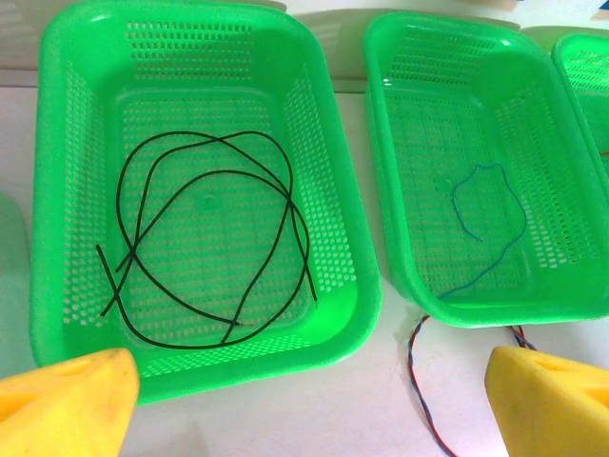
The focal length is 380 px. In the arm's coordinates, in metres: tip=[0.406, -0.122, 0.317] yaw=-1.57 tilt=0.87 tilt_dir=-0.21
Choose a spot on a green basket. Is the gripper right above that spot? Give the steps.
Green basket: pixel (134, 70)
Going straight down, the gripper lands at: (245, 379)
Offset right in the picture: about -0.139 m
Offset up in the picture: about 0.321 m
Picture right, in the arm's axes = (cos(yaw), sin(yaw)) = (cos(-1.57), sin(-1.57)) = (0.001, -1.000)
Picture up, in the arm's axes = (-sin(yaw), cos(yaw)) = (1.000, 0.001)
Move = offset right * picture right + offset up * picture up = -0.139 * (0.001, -1.000) + 0.321 * (1.000, 0.001) = (0.321, 0.139) m
Target = tip + move = (0.406, -0.122) + (0.321, 0.139) = (0.727, 0.017) m
Distance to move = sqrt(0.321^2 + 0.139^2) = 0.350 m
Lined up (within 0.02 m)? 0.350 >= 0.02, so no
